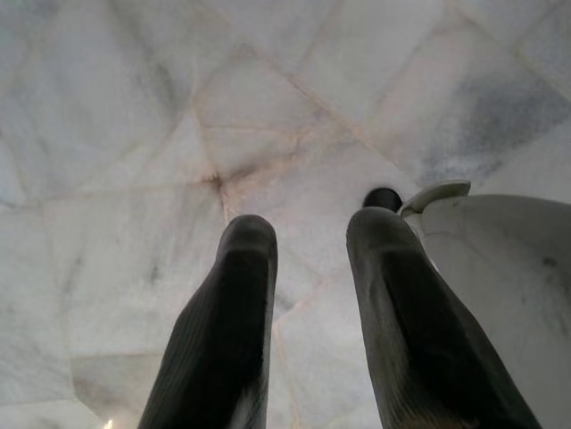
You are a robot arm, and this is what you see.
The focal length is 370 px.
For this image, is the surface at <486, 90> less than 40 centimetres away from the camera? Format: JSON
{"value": false}
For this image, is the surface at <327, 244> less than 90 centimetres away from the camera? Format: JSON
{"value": true}
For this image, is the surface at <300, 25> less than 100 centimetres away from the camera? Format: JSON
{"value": true}
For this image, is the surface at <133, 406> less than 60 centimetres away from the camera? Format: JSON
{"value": false}
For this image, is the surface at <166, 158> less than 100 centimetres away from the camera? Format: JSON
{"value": true}
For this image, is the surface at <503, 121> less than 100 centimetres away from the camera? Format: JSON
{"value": true}
